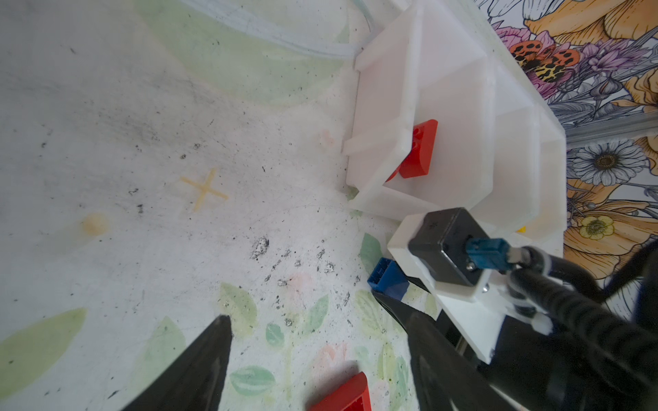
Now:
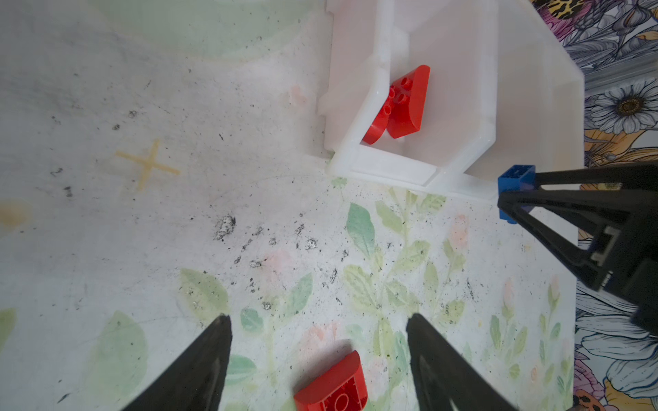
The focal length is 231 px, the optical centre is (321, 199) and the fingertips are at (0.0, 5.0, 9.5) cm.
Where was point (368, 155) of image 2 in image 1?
[385, 194]
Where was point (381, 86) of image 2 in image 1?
[405, 143]
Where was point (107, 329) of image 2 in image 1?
[156, 333]
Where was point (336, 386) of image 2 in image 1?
[344, 404]
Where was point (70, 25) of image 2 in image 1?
[158, 73]
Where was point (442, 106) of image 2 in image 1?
[448, 155]
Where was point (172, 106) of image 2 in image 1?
[228, 141]
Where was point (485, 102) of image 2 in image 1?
[485, 157]
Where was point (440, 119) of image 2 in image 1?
[445, 166]
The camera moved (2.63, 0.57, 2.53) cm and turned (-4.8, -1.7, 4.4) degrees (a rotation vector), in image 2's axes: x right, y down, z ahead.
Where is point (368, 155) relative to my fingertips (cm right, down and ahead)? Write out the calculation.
Same point in image 1: (385, 194)
Lens distortion: small
Corrected for the turn = (385, 194) rotated by (4.8, 1.7, -4.4) degrees = (392, 169)
Parallax in x = 392 - 368 = 24 px
Pixels from centre = 392 - 321 = 71 px
Depth = (focal length × move right - pixels from centre × move ahead) / parallax = (231 × 2.63 - 71 × 2.53) / 24 = (607.53 - 179.63) / 24 = 427.9 / 24 = 17.8 cm
Right of the camera ≈ 3.6 cm
Down from the camera ≈ -3.2 cm
From the fingertips = (right, down, depth) - fingertips = (3.6, -3.2, 17.8) - (0.0, 5.0, 9.5) = (3.6, -8.2, 8.3) cm
Between the fingers? no
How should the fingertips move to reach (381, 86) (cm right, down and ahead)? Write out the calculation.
Same point in image 1: (405, 143)
Lens distortion: small
Corrected for the turn = (405, 143) rotated by (4.8, 1.7, -4.4) degrees = (410, 114)
Parallax in x = 410 - 381 = 29 px
Pixels from centre = 410 - 321 = 89 px
Depth = (focal length × move right - pixels from centre × move ahead) / parallax = (231 × 2.63 - 89 × 2.53) / 29 = (607.53 - 225.17) / 29 = 382.36 / 29 = 13.2 cm
Right of the camera ≈ 3.4 cm
Down from the camera ≈ -6.0 cm
From the fingertips = (right, down, depth) - fingertips = (3.4, -6.0, 13.2) - (0.0, 5.0, 9.5) = (3.4, -11.0, 3.7) cm
Between the fingers? no
